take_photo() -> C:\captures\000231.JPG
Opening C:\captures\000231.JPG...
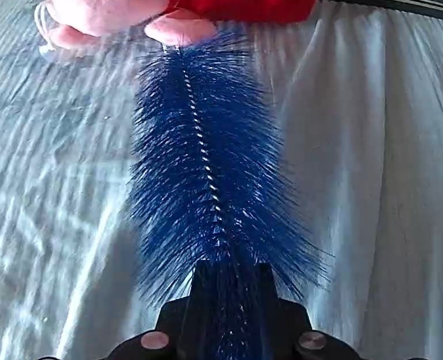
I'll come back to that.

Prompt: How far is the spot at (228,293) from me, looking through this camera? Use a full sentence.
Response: The spot at (228,293) sits 0.111m from the camera.

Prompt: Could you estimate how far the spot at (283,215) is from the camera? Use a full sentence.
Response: From the lens, the spot at (283,215) is about 0.151m away.

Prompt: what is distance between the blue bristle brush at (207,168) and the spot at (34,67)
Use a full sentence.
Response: The spot at (34,67) lies at a distance from the blue bristle brush at (207,168) of about 0.185m.

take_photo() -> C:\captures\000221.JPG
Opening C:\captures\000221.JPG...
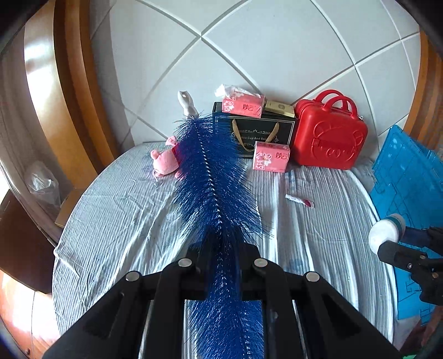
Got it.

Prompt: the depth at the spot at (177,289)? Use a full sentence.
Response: The estimated depth of the spot at (177,289) from the camera is 0.061m.

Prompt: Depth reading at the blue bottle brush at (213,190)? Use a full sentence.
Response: The depth of the blue bottle brush at (213,190) is 0.127m.

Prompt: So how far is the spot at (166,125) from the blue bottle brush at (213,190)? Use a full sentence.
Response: distance from the spot at (166,125) to the blue bottle brush at (213,190) is roughly 0.642m

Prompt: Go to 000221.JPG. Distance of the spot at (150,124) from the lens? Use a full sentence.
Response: From the lens, the spot at (150,124) is about 0.664m away.

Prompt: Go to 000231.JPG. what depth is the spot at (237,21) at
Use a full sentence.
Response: In camera coordinates, the spot at (237,21) has a depth of 0.231m.

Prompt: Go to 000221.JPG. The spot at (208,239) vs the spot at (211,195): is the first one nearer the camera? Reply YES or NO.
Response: YES

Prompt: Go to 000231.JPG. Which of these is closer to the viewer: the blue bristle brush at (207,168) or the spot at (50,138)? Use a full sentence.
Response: Between the blue bristle brush at (207,168) and the spot at (50,138), the one closer to the camera is the blue bristle brush at (207,168).

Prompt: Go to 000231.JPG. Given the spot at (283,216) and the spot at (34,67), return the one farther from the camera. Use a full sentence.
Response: Given the spot at (283,216) and the spot at (34,67), the farther one from the lens is the spot at (34,67).

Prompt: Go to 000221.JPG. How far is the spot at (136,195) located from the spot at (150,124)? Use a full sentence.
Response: The spot at (136,195) and the spot at (150,124) are 0.345m apart.

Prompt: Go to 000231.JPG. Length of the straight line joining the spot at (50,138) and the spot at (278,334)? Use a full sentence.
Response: The vector from the spot at (50,138) to the spot at (278,334) has a length of 0.173m.

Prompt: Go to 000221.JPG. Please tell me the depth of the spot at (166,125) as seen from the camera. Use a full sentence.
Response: Judging by eye, the spot at (166,125) is 0.666m from the camera.

